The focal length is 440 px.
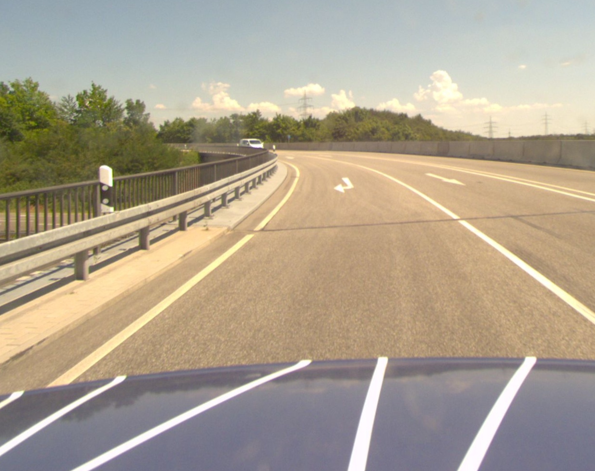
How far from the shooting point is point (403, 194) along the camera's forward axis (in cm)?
1269

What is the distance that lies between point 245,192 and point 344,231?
21.6ft

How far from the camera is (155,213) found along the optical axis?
22.4 ft

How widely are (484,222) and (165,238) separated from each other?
579 cm

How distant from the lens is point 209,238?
8.17 m

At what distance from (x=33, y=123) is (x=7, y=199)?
1481cm

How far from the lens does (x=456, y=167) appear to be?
21.6 meters

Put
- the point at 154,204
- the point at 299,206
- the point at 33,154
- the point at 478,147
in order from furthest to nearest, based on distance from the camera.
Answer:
1. the point at 33,154
2. the point at 478,147
3. the point at 299,206
4. the point at 154,204

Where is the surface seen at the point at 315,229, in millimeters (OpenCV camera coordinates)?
(409, -114, 8774)

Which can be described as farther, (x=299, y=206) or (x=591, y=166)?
(x=591, y=166)

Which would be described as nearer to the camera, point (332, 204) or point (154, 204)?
point (154, 204)

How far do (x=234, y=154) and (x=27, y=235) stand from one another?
5145 cm

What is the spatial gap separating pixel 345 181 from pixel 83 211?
41.1ft

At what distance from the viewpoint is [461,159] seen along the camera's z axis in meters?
27.4

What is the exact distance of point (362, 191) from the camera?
14.4m

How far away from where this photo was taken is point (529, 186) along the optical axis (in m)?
12.4

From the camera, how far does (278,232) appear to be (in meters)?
8.72

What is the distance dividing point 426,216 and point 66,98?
76400mm

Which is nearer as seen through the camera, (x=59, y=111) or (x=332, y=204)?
(x=332, y=204)

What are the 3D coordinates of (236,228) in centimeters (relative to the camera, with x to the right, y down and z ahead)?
(-109, -17, 909)

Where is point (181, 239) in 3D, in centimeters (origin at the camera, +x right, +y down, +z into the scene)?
(-185, 1, 808)

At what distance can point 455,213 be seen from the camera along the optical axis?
9.18 metres

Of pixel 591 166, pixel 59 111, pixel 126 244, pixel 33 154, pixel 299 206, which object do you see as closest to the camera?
pixel 126 244
